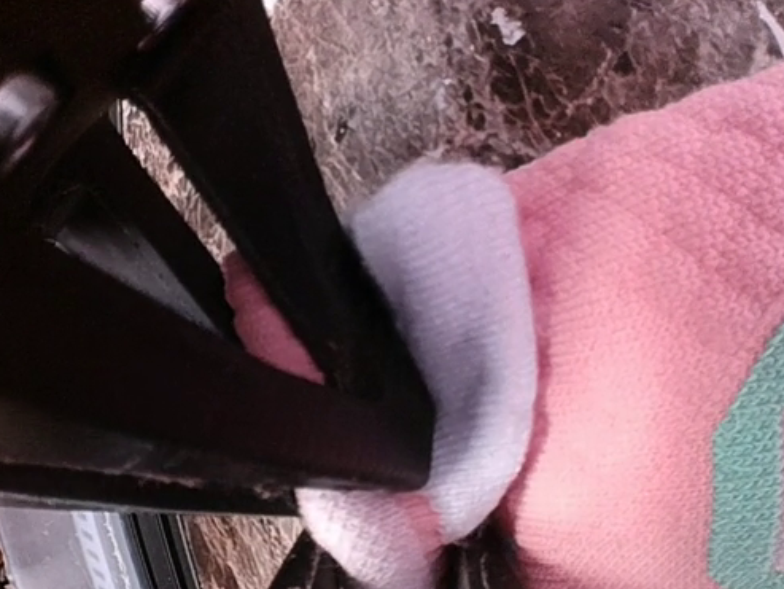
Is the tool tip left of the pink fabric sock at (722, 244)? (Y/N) Y
